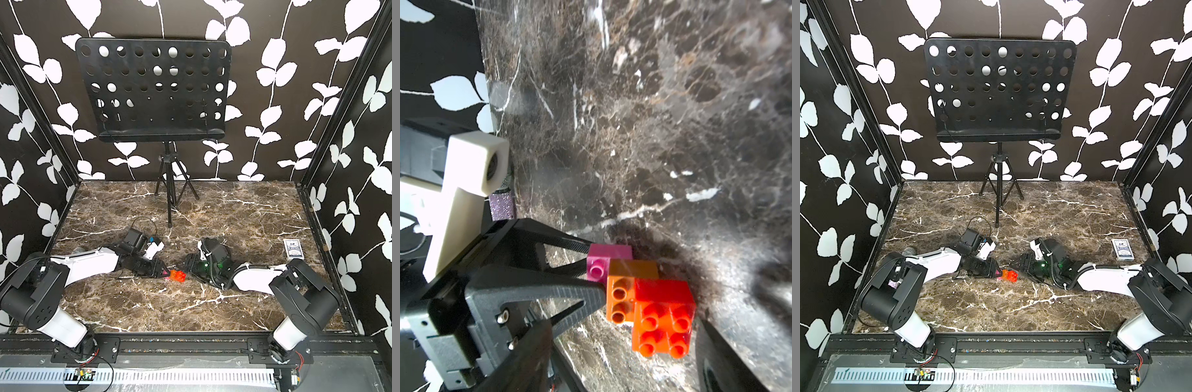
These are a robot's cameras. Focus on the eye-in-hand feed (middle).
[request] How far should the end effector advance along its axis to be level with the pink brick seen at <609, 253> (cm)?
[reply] Approx. 5.9 centimetres.
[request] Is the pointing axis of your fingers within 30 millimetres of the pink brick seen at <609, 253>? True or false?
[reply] true
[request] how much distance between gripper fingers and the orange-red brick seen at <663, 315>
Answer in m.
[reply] Close to 0.029 metres.
